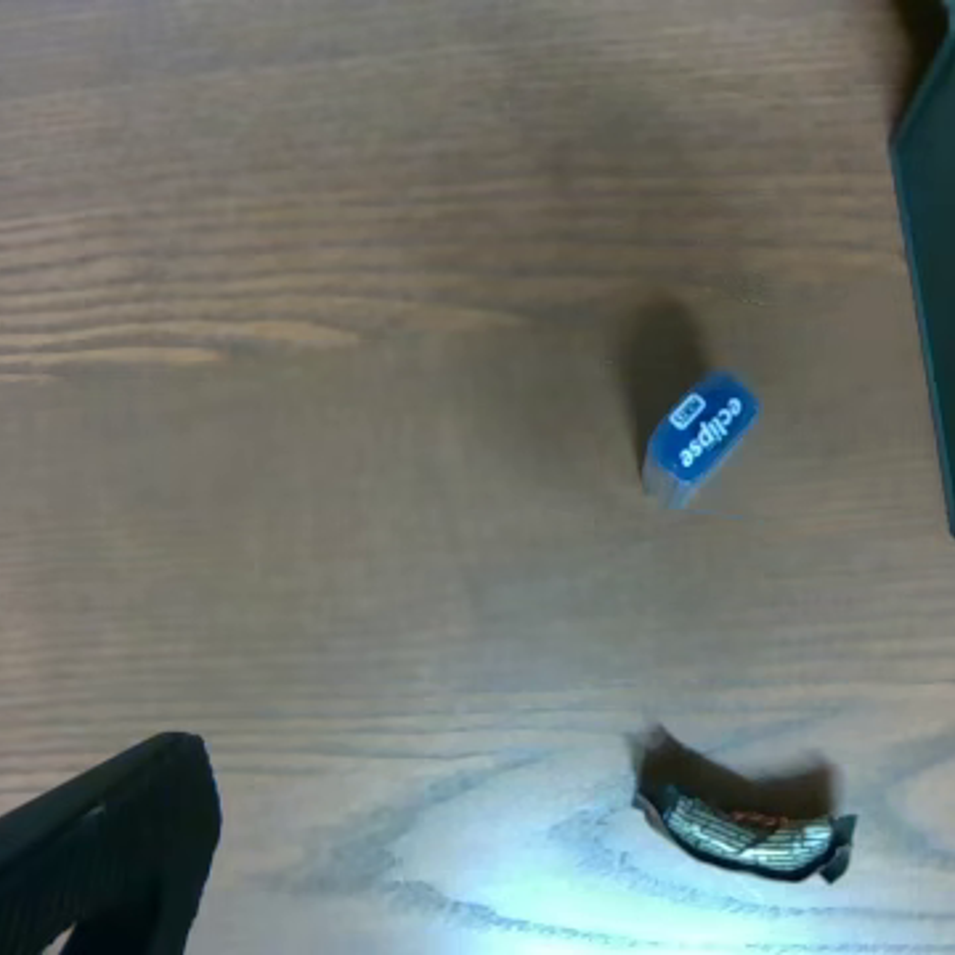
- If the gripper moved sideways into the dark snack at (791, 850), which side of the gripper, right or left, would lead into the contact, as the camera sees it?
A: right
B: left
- A
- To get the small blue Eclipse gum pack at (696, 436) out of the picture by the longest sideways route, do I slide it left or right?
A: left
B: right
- A
